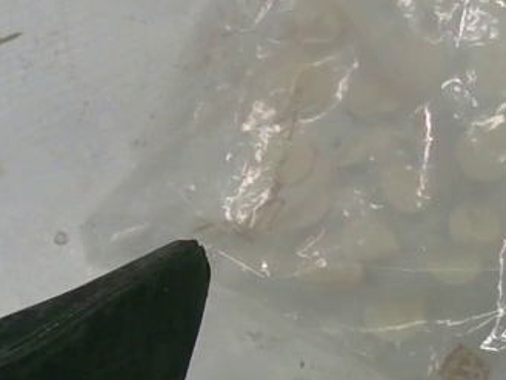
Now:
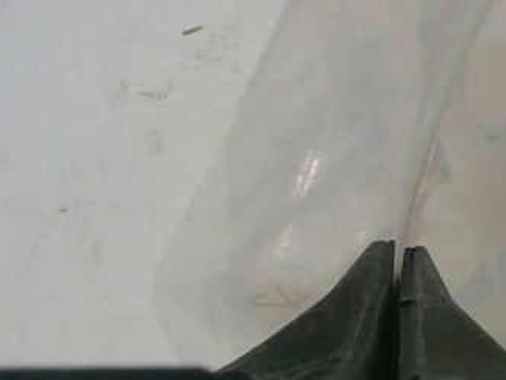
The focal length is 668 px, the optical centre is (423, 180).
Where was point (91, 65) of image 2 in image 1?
out of view
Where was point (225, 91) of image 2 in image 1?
[66, 100]
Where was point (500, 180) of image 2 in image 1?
[366, 151]
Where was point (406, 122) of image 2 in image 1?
[267, 109]
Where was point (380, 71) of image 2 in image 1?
[230, 62]
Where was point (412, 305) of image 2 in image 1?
on the gripper
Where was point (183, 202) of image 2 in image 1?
[43, 225]
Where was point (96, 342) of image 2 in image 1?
out of view
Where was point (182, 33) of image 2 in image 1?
out of view
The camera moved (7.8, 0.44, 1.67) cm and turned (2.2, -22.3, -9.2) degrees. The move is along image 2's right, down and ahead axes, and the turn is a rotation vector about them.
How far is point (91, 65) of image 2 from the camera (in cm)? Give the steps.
Same point in image 1: out of view, so can't triangulate
Depth ≈ 38.7 cm
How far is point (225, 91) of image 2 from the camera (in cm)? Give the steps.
Same point in image 1: (66, 100)
Lens distortion: small
Corrected for the turn = (66, 100) rotated by (-2.2, 22.3, 9.2) degrees = (368, 103)
Parallax in x = 368 - 225 = 143 px
Pixels from centre = 368 - 423 = -55 px
Depth = (focal length × move right - pixels from centre × move ahead) / parallax = (668 × 7.8 - (-55) × 1.67) / 143 = (5210.4 - (-91.85)) / 143 = 5302.25 / 143 = 37.1 cm
